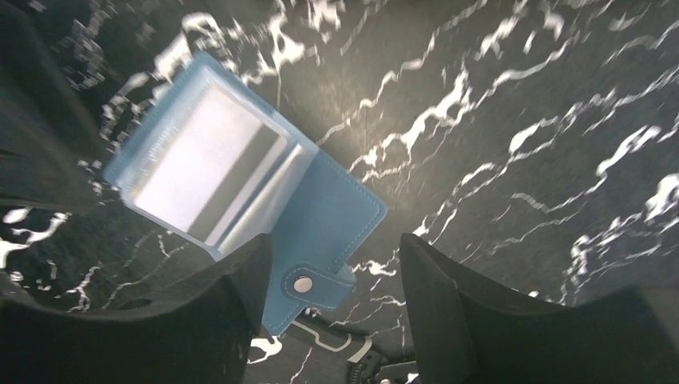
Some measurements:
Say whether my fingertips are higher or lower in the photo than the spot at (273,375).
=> In the photo, the fingertips appear higher than the spot at (273,375).
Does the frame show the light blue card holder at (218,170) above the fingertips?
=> Yes.
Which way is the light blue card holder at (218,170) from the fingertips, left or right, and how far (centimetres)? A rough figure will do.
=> That's 7 centimetres to the left.
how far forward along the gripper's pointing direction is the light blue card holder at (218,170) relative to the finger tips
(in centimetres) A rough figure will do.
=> Roughly 7 centimetres ahead of the tips.
